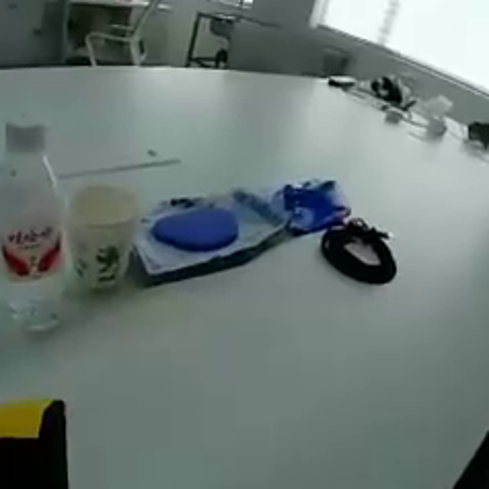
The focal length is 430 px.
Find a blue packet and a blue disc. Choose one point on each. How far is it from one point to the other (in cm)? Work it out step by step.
Blue packet: pixel (311, 206), depth ≈ 63.6 cm
Blue disc: pixel (200, 229), depth ≈ 50.0 cm
Offset in the image plane ≈ 14.1 cm
Depth offset = 63.6 - 50.0 = 13.6 cm
Total distance = sqrt(offset in the image plane^2 + depth offset^2) = sqrt(14.1^2 + 13.6^2) = 19.6 cm
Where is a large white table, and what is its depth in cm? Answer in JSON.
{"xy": [290, 403], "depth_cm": 33.1}
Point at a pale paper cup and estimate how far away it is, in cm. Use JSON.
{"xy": [103, 235], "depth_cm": 34.4}
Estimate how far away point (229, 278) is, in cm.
45.8
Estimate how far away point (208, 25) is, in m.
3.248
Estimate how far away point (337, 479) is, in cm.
27.4
